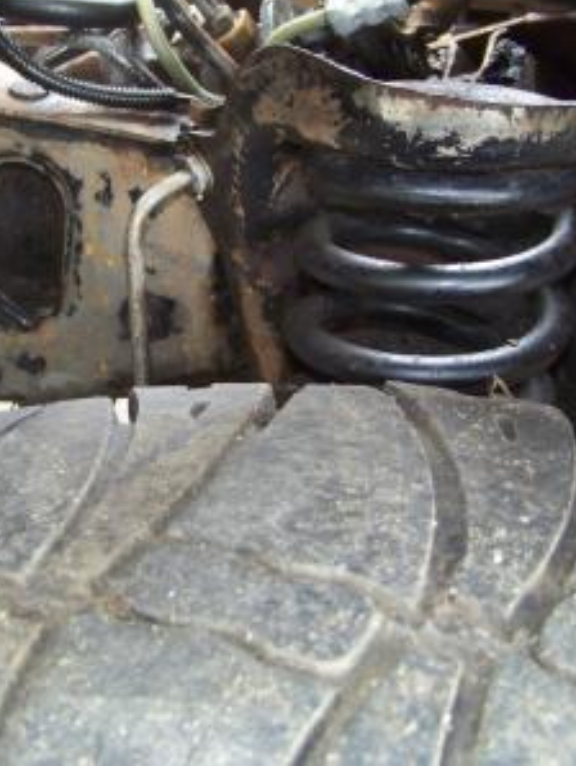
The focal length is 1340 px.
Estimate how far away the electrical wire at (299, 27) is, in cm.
70.5
